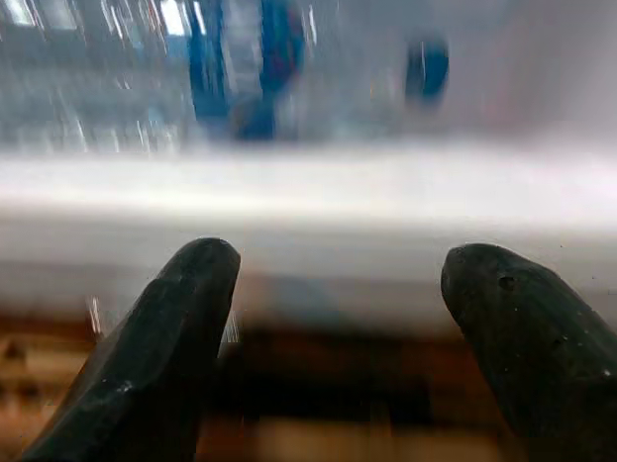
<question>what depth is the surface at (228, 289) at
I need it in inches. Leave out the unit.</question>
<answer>3</answer>
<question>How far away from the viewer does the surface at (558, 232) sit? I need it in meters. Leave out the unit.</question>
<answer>0.13</answer>
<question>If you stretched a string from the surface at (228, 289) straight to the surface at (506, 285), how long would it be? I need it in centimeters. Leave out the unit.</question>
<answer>6</answer>
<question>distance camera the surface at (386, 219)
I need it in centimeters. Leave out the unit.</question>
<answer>13</answer>
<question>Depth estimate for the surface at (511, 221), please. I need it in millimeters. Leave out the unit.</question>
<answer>132</answer>
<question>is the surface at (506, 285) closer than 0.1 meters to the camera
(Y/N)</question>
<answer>Y</answer>
